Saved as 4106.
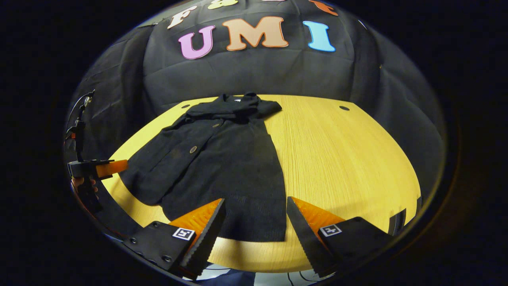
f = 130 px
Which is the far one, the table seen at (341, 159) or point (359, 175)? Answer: the table seen at (341, 159)
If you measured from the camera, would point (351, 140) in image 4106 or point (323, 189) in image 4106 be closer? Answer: point (323, 189) in image 4106
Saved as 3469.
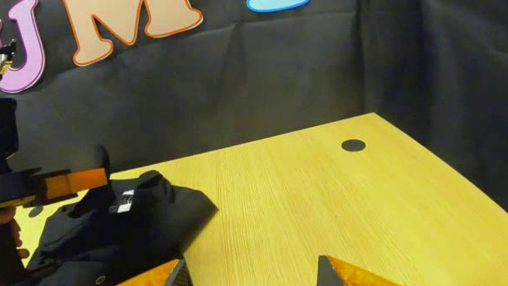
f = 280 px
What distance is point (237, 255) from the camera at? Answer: about 34.1 cm
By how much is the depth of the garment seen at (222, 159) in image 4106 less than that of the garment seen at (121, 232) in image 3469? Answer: 14.0 cm
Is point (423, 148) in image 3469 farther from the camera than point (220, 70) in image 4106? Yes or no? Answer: no
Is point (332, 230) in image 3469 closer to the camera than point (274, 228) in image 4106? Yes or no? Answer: no
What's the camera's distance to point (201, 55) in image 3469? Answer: about 63.7 cm
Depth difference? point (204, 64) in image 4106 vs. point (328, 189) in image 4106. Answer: about 40.7 cm
